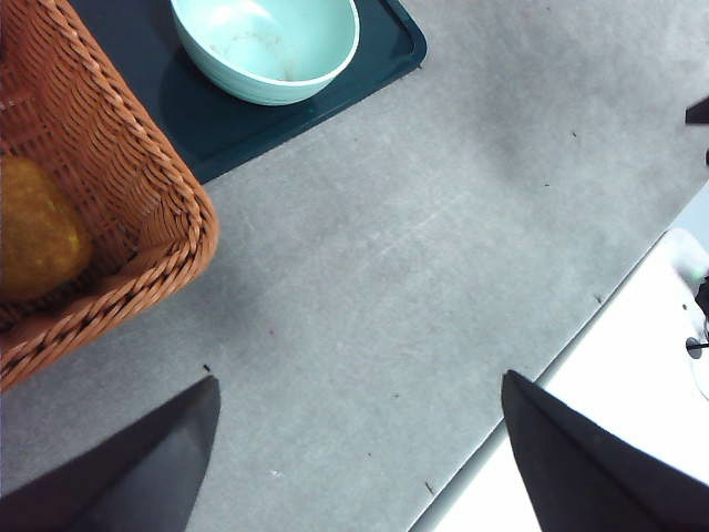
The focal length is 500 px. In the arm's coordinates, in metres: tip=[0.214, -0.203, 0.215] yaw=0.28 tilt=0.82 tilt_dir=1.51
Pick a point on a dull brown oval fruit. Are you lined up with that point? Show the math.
Dull brown oval fruit: at (33, 237)
Going straight down, the gripper lands at: (254, 443)
Offset right in the picture: about -0.116 m
Offset up in the picture: about 0.083 m
Picture right, in the arm's axes = (cos(yaw), sin(yaw)) = (cos(0.28), sin(0.28)) = (0.961, 0.276)
Picture up, in the arm's axes = (-sin(yaw), cos(yaw)) = (-0.276, 0.961)
Move = offset right * picture right + offset up * picture up = -0.116 * (0.961, 0.276) + 0.083 * (-0.276, 0.961) = (-0.134, 0.048) m
Goal = tip + move = (0.214, -0.203) + (-0.134, 0.048) = (0.080, -0.155) m
Length of the move = sqrt((-0.134)^2 + 0.048^2) = 0.142 m
Lined up (within 0.02 m)? 0.142 >= 0.02, so no
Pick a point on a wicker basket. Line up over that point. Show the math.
Wicker basket: at (134, 200)
Going straight down, the gripper lands at: (254, 443)
Offset right in the picture: about -0.079 m
Offset up in the picture: about 0.122 m
Picture right, in the arm's axes = (cos(yaw), sin(yaw)) = (cos(0.28), sin(0.28)) = (0.961, 0.276)
Picture up, in the arm's axes = (-sin(yaw), cos(yaw)) = (-0.276, 0.961)
Move = offset right * picture right + offset up * picture up = -0.079 * (0.961, 0.276) + 0.122 * (-0.276, 0.961) = (-0.110, 0.095) m
Goal = tip + move = (0.214, -0.203) + (-0.110, 0.095) = (0.104, -0.108) m
Length of the move = sqrt((-0.110)^2 + 0.095^2) = 0.145 m
Lined up before moving (within 0.02 m)? 0.145 >= 0.02, so no
